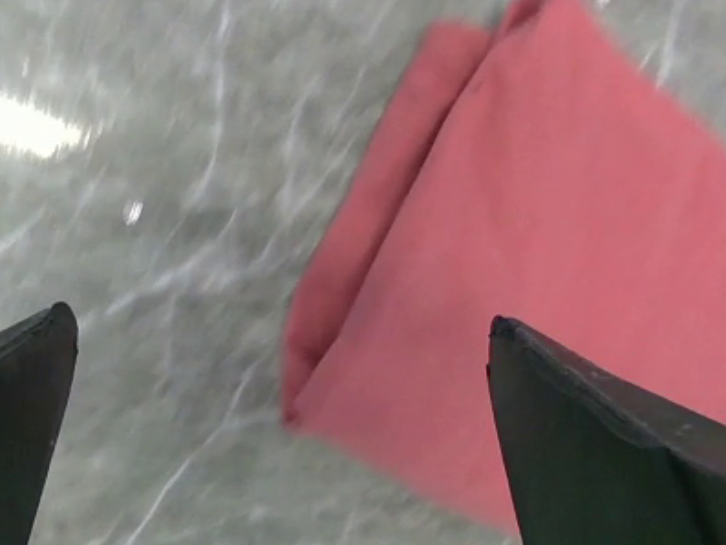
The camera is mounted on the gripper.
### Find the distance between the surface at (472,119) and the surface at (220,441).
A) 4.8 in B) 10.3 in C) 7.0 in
C

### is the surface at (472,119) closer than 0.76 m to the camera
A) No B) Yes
B

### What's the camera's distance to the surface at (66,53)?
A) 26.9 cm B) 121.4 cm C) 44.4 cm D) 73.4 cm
A

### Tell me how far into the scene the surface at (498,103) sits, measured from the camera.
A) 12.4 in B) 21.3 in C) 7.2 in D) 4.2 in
A

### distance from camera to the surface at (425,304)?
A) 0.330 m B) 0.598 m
A

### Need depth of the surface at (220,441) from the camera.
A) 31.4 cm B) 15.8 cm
A

